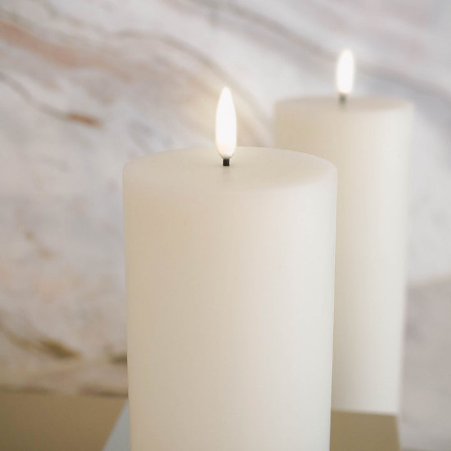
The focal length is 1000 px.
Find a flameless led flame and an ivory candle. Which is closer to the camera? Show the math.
Flameless led flame: pixel (225, 126), depth ≈ 40.4 cm
Ivory candle: pixel (362, 233), depth ≈ 51.2 cm
Comparison: 40.4 < 51.2
Closer to the camera: flameless led flame
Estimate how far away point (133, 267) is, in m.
0.396
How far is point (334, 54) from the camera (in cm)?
64.5
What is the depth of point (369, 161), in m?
0.506
